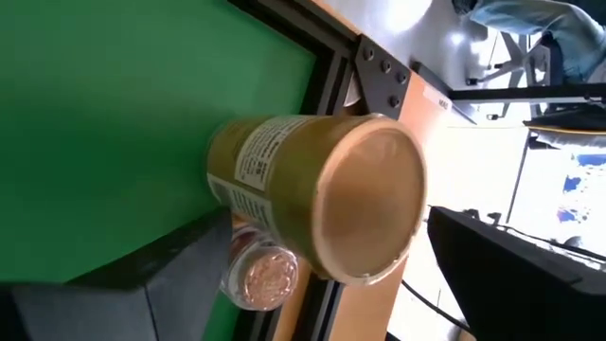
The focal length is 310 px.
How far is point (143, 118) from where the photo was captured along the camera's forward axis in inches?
6.05

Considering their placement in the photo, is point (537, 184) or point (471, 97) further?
point (537, 184)

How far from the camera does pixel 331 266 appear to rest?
0.094 m

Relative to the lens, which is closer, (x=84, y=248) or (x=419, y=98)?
(x=84, y=248)

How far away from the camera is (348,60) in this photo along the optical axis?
0.201 meters

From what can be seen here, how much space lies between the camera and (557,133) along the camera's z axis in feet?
5.042

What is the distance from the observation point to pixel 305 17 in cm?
18.2

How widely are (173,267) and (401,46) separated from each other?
62.13 inches

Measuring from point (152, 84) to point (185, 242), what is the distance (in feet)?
0.360

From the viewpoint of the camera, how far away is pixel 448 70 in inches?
65.79

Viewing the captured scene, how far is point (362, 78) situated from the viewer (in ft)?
0.673

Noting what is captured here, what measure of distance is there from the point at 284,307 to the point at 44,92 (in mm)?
187

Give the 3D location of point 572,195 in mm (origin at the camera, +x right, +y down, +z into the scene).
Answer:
(1914, 182, 2150)

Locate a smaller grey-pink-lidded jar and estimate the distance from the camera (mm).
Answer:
(268,277), 145 mm

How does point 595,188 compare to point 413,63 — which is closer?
point 413,63

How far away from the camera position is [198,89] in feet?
0.546

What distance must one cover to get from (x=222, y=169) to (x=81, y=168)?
0.066 meters

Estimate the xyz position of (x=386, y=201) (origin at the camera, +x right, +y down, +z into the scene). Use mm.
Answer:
(29, 11, 105)

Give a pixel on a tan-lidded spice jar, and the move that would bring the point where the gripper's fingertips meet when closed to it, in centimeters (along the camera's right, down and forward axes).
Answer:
(365, 204), offset (1.0, -0.7, -0.9)
